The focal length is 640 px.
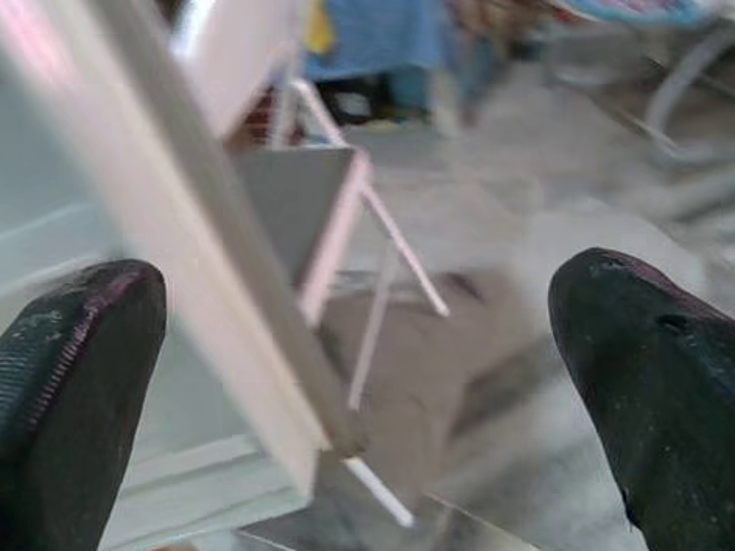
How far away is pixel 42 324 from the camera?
6.9 centimetres

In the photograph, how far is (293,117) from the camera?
0.946 m

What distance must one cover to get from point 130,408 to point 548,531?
0.873m

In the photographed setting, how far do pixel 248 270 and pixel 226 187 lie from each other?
0.243 ft

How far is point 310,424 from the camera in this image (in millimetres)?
644

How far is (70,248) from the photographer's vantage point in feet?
1.412

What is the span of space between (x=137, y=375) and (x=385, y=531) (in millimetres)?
883

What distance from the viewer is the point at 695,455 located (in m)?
0.070

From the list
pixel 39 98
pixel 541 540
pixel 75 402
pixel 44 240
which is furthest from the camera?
pixel 541 540

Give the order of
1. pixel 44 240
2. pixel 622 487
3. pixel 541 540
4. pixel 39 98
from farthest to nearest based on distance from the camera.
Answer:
pixel 541 540 → pixel 44 240 → pixel 39 98 → pixel 622 487

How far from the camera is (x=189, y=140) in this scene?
0.429 metres

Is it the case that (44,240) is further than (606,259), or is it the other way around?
(44,240)

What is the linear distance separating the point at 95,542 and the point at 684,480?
0.224 feet

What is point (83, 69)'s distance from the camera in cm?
35.1

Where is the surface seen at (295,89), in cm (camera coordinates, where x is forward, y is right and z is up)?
(90.8, -10.5, 26.9)

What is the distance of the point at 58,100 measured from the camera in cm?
34.3

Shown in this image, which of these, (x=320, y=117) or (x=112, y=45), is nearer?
(x=112, y=45)

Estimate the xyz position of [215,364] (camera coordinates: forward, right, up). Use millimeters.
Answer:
(484, -116, -68)

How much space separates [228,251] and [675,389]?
1.438 feet

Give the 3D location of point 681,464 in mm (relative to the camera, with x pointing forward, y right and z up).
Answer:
(73, 34, -21)

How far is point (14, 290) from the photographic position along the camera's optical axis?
434 mm

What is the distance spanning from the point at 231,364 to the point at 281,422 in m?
0.101

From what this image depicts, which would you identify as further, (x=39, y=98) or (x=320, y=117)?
(x=320, y=117)
